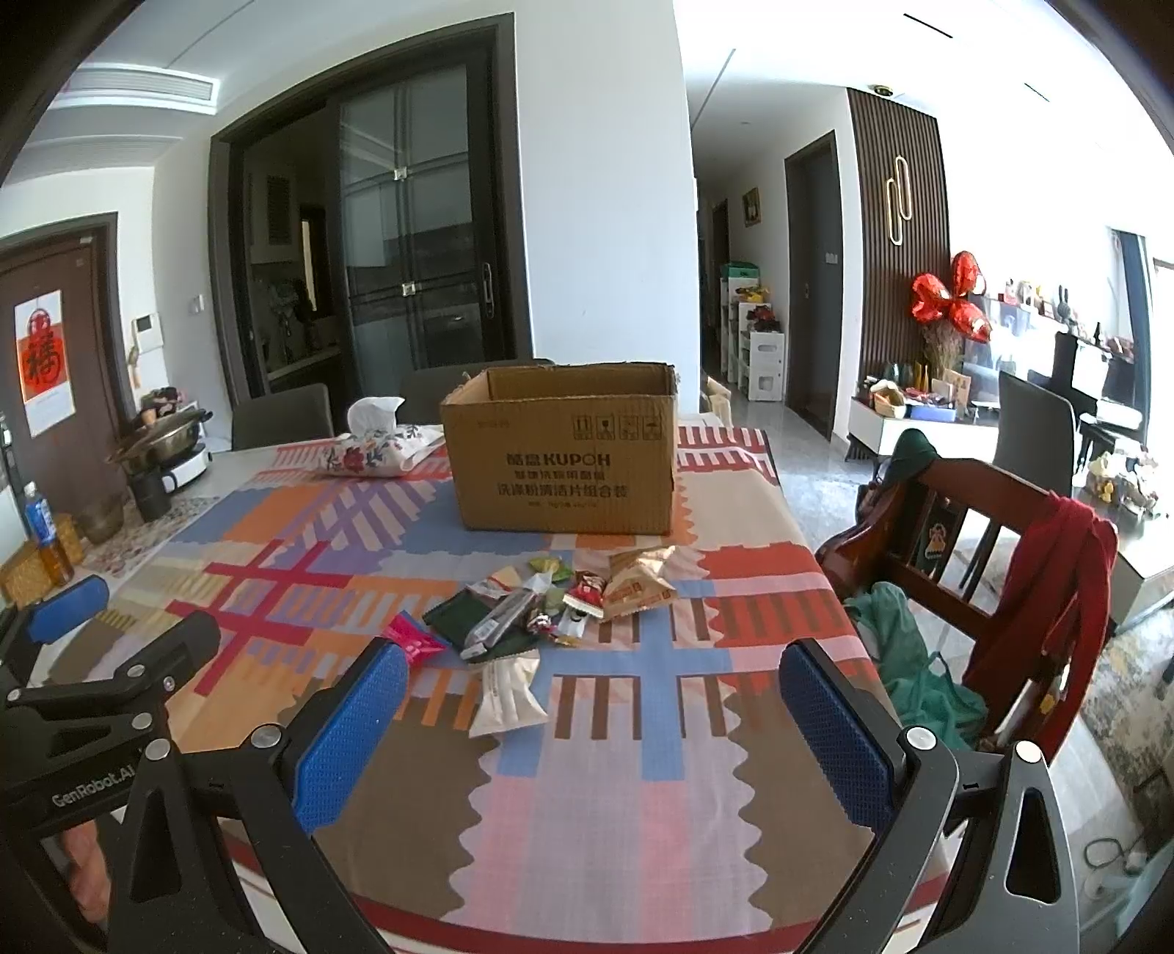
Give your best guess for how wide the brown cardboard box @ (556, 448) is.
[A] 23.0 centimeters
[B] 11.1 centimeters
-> A
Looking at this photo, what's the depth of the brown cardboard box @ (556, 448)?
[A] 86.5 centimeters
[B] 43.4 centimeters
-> B
